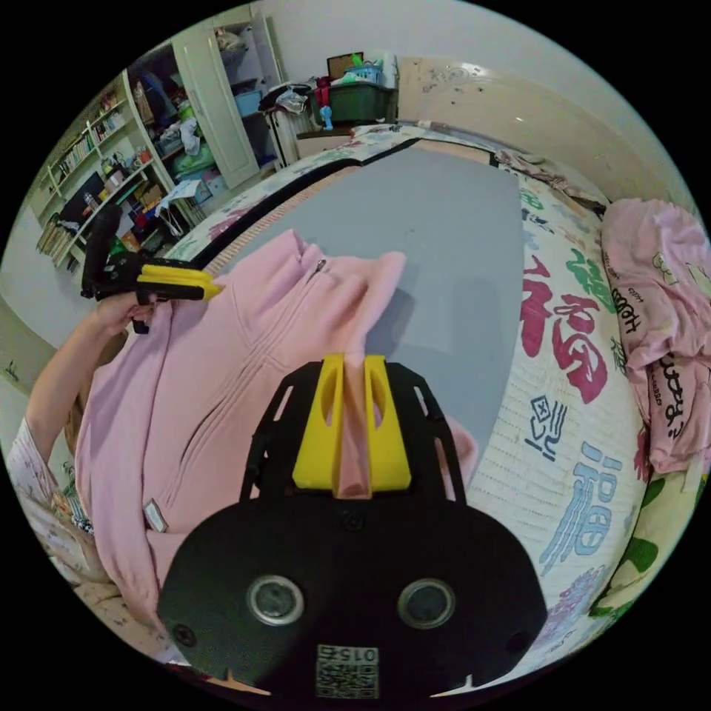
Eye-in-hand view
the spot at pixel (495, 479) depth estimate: 0.159 meters
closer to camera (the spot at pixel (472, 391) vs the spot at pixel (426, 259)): The spot at pixel (472, 391)
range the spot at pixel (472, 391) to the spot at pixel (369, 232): 0.294 meters
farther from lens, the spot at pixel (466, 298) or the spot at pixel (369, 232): The spot at pixel (369, 232)
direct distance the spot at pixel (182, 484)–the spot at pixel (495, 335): 0.411 meters
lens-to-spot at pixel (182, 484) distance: 0.170 meters
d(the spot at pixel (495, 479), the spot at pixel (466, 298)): 0.215 meters
